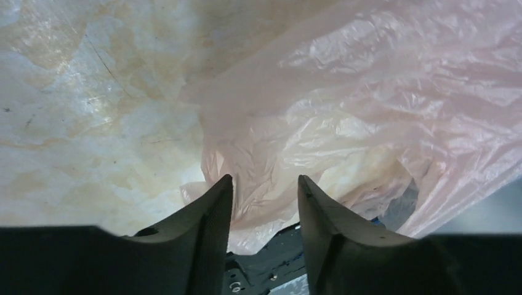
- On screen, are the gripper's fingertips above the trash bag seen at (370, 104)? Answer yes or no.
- No
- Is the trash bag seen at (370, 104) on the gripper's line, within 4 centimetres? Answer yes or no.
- No
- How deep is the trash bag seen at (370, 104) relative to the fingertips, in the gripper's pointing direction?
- 8.0 centimetres
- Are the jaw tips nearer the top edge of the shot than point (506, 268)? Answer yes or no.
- Yes
